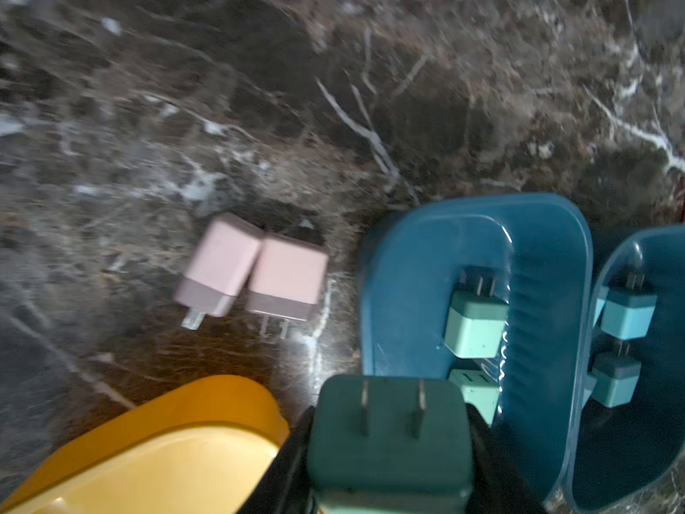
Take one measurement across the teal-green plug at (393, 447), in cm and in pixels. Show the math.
True size ≈ 3.9 cm
Endpoints: (308, 447), (471, 447)
Size in the image = 471 − 308 = 163 px
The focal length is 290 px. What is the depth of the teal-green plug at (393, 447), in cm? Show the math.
Distance from the camera = focal length × true size ÷ size in the image = 290 × 3.9 ÷ 163 = 6.9 cm
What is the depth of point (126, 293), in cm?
17.3
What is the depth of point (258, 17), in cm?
16.8
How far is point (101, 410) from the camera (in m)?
0.181
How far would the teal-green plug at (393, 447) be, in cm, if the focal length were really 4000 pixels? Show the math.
Distance from the camera = focal length × true size ÷ size in the image = 4000 × 3.9 ÷ 163 = 95.7 cm
